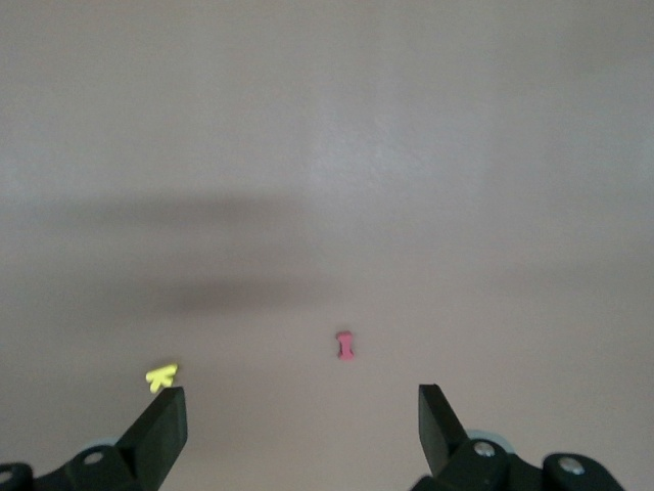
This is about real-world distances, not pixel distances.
Q1. Distance from pixel (389, 168) to pixel (304, 397)?
A1. 271 millimeters

Q2. What distance is pixel (600, 263) from the camera at?
A2. 451 millimeters

Q3. Pixel (187, 215) — depth?
A3. 406 millimeters

Q4. What's the depth to pixel (427, 181)?
A4. 421 millimeters

Q5. From the camera, how far is pixel (98, 255)?
A5. 405 millimeters

